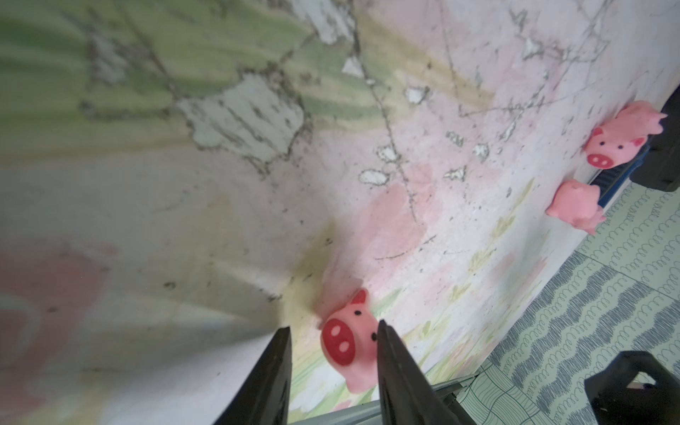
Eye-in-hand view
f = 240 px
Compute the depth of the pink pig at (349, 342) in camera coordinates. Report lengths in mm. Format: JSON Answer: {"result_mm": 95}
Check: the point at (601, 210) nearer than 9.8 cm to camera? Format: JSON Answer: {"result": false}
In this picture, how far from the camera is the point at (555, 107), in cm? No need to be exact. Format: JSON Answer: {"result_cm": 15}
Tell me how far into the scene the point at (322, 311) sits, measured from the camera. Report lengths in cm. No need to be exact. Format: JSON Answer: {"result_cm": 11}
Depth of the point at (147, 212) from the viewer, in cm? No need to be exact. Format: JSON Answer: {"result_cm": 6}
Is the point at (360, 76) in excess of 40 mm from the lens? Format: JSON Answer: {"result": true}
